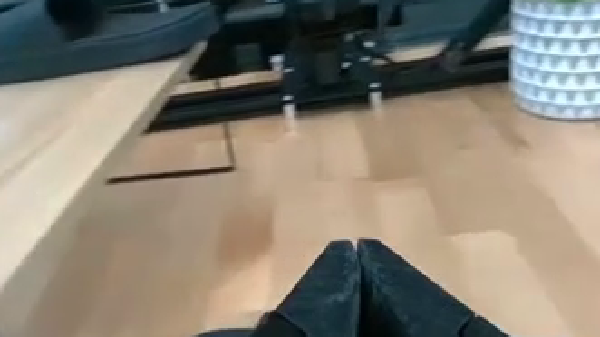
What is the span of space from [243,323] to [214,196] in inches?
7.47

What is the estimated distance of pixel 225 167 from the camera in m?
0.631

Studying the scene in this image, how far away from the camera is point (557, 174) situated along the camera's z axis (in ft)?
1.708

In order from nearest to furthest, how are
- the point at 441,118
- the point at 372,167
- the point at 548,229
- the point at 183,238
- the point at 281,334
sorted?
the point at 281,334 < the point at 548,229 < the point at 183,238 < the point at 372,167 < the point at 441,118

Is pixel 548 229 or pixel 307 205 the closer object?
pixel 548 229

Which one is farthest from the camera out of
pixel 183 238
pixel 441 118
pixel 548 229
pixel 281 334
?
pixel 441 118

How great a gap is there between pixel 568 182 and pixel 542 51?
15.4 centimetres

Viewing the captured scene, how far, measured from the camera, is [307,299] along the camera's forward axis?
7.7cm

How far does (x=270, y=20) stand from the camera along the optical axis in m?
0.977

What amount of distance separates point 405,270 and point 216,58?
0.986 m

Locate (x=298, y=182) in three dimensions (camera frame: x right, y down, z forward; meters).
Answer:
(-0.002, 0.013, 0.579)

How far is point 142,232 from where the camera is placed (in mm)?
539

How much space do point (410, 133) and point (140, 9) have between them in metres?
0.580

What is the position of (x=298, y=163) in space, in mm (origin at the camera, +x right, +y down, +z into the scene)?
(-2, -5, 614)

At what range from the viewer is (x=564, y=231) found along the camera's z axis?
448 millimetres

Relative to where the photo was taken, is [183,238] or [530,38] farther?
[530,38]

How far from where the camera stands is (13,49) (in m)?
0.489

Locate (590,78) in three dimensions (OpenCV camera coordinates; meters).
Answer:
(0.287, -0.089, 0.576)

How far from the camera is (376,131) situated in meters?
0.654

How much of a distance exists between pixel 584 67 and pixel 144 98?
1.383 ft

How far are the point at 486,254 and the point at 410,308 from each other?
0.387 meters

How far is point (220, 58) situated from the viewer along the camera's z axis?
103.7cm

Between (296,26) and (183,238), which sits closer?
(183,238)
